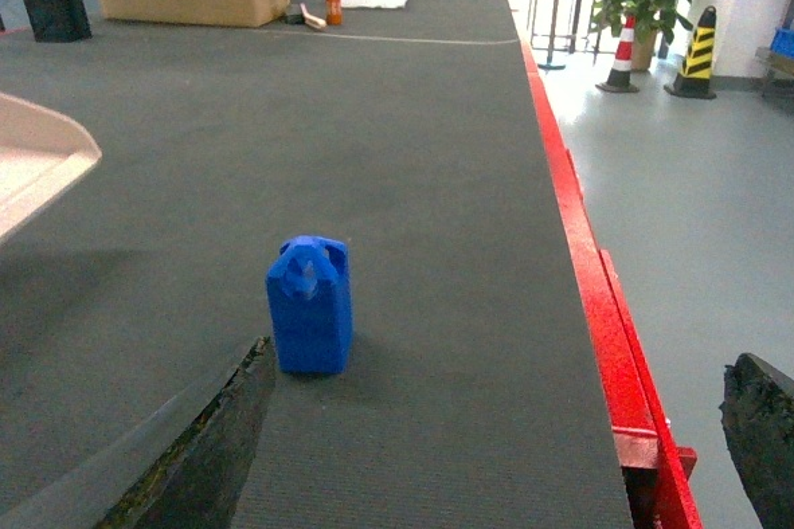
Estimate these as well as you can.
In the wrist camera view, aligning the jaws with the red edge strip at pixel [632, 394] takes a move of 12.2 centimeters to the right and 22.3 centimeters down.
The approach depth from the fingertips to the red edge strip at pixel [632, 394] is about 18.7 centimeters.
